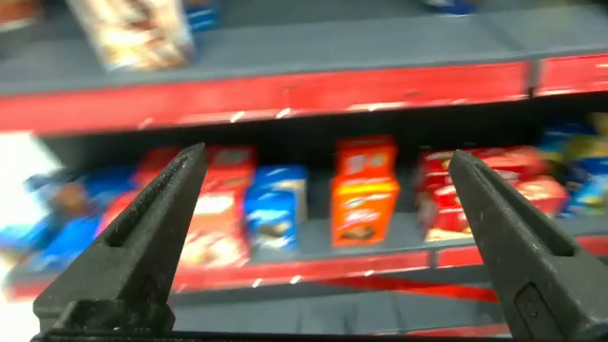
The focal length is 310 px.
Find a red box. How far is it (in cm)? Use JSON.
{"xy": [366, 152], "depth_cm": 60.1}
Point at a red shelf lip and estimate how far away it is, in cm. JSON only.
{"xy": [165, 104], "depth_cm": 32.7}
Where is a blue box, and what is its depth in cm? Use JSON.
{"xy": [269, 205], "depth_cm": 56.3}
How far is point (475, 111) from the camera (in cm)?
72.6
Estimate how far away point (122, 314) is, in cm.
6.3
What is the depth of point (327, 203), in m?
0.712
